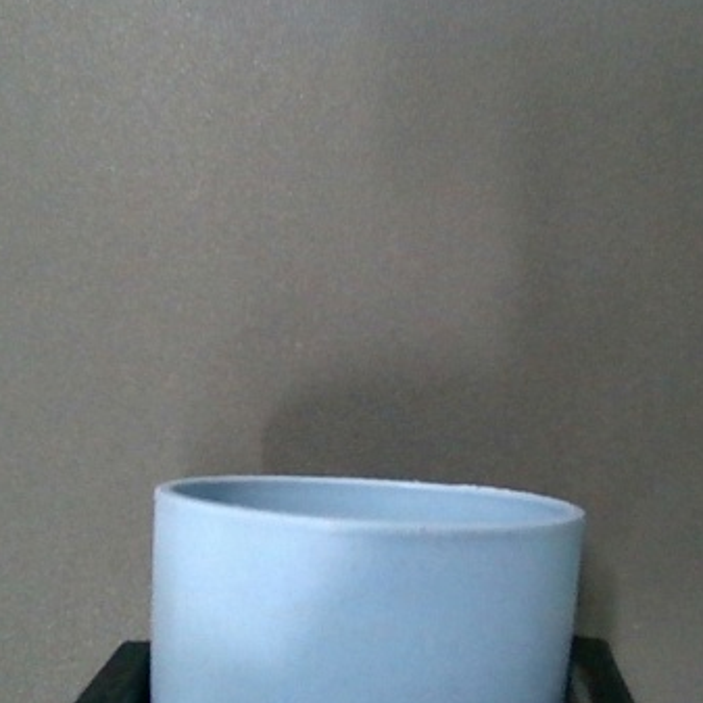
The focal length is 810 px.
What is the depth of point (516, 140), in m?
0.19
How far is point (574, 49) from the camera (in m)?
0.19
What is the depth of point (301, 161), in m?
0.19
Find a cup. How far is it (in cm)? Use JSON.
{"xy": [364, 633], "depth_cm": 11.8}
